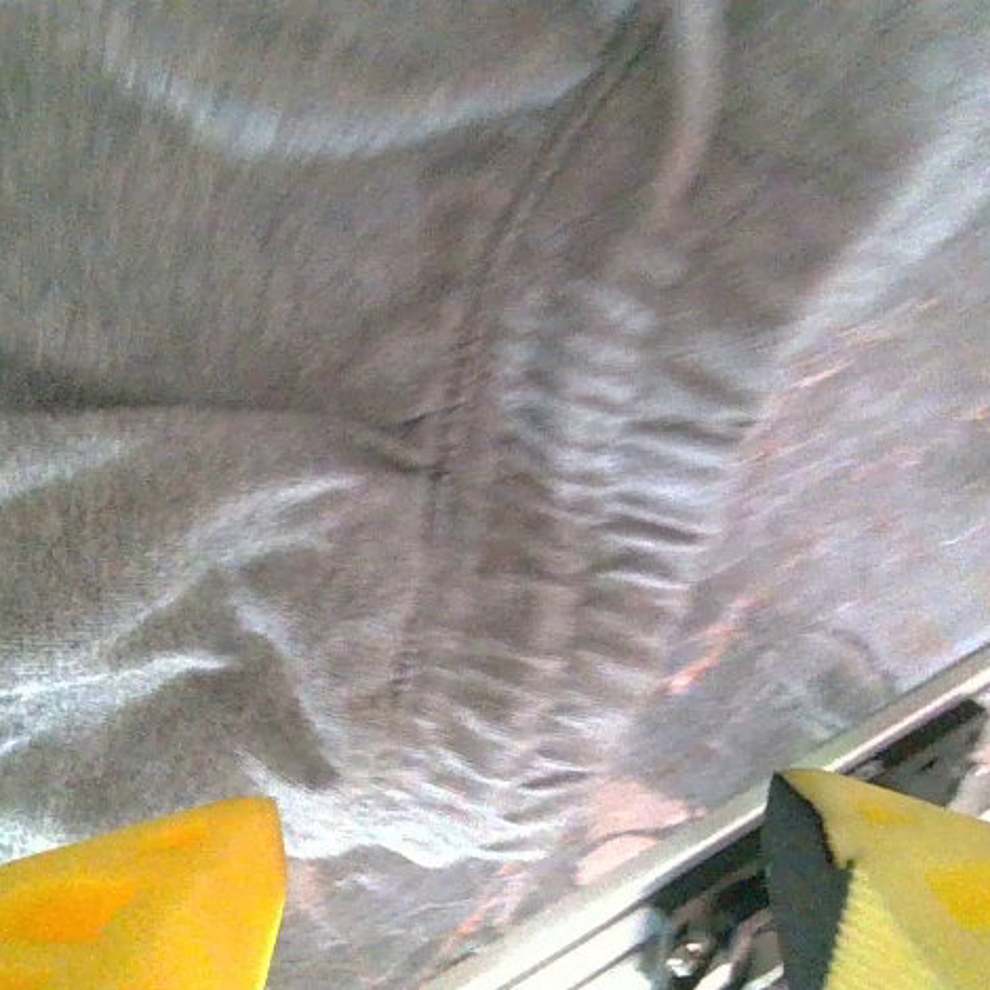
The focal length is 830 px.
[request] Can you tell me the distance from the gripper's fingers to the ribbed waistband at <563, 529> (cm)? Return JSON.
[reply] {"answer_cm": 9.8}
